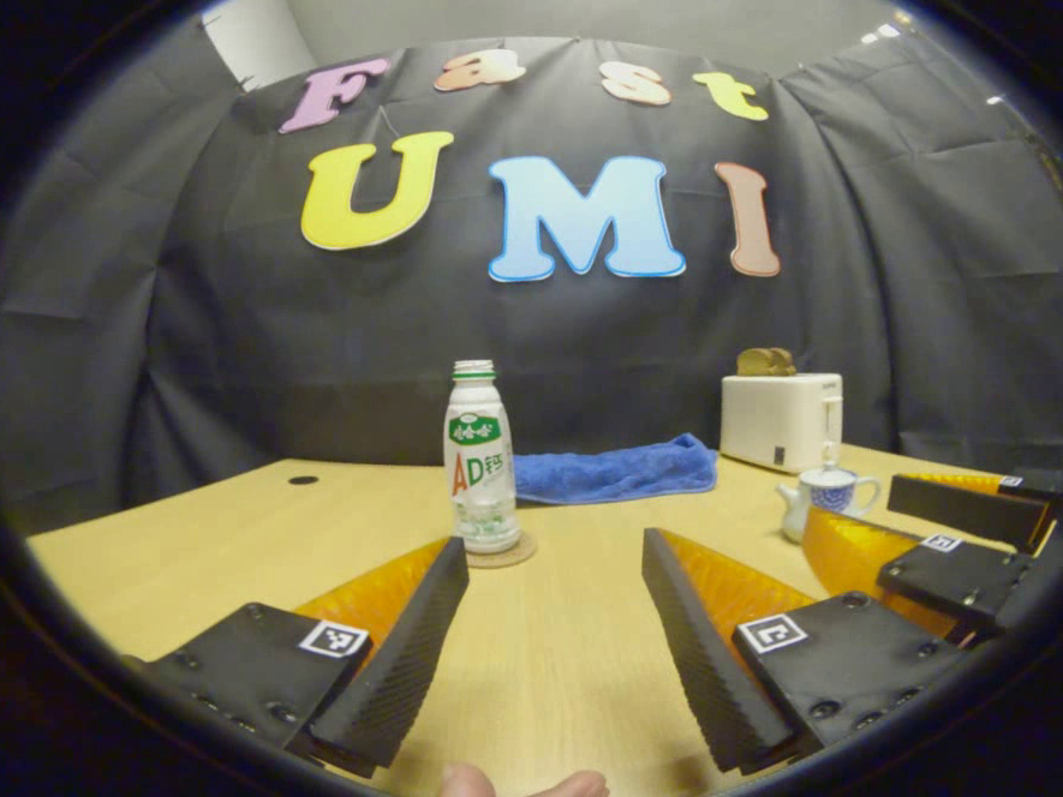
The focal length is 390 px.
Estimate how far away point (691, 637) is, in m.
0.073
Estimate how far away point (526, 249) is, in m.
0.680
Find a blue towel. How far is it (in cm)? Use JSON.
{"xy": [669, 468], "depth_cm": 54.3}
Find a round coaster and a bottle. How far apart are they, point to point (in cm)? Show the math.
Round coaster: pixel (482, 561), depth: about 33.3 cm
Bottle: pixel (477, 432), depth: about 34.1 cm
Difference across the image: about 14.8 cm
Depth difference = 34.1 - 33.3 = 0.8 cm
Straight-line distance = sqrt(difference across the image^2 + depth difference^2) = sqrt(14.8^2 + 0.8^2) = 14.8 cm
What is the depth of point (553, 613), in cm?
25.1
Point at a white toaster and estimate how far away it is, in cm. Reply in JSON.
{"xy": [781, 411], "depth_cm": 53.1}
